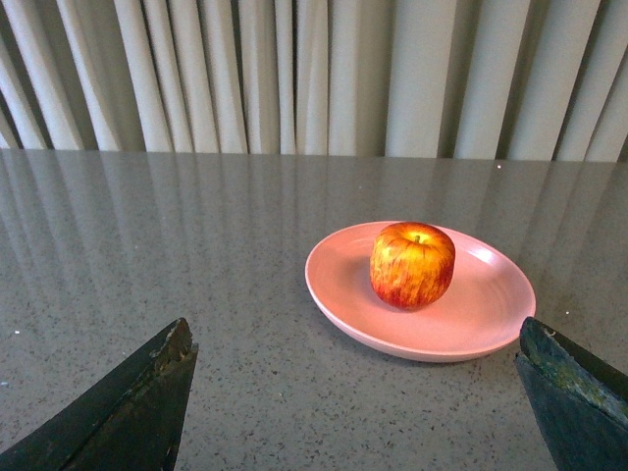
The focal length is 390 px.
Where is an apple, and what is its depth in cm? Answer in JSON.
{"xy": [411, 264], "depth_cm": 29.9}
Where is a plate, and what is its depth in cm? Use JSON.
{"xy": [485, 320], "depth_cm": 32.4}
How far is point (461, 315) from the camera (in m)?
0.331
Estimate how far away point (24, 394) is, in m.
0.262
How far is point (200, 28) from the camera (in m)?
0.629
